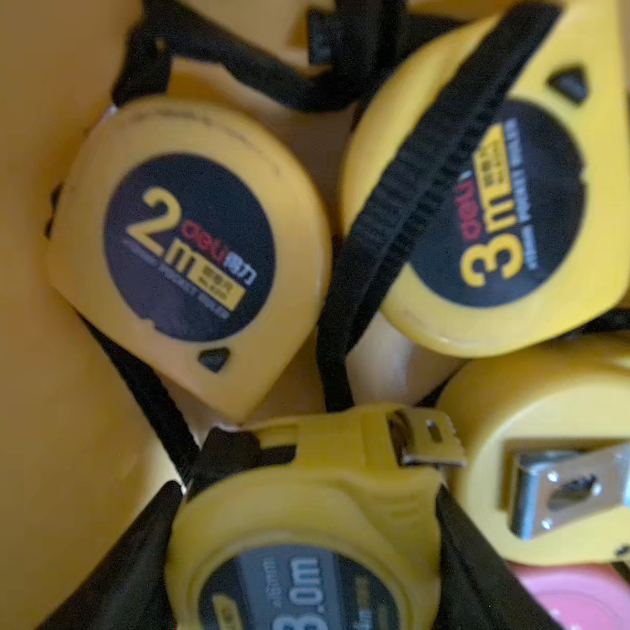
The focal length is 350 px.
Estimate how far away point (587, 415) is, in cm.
8.0
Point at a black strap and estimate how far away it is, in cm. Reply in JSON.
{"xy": [403, 204], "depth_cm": 6.5}
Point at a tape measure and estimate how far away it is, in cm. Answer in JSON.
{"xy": [189, 252], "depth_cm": 7.3}
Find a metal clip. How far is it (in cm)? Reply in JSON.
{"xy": [571, 484], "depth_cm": 8.2}
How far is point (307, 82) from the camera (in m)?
0.08
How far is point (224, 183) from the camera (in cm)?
6.9
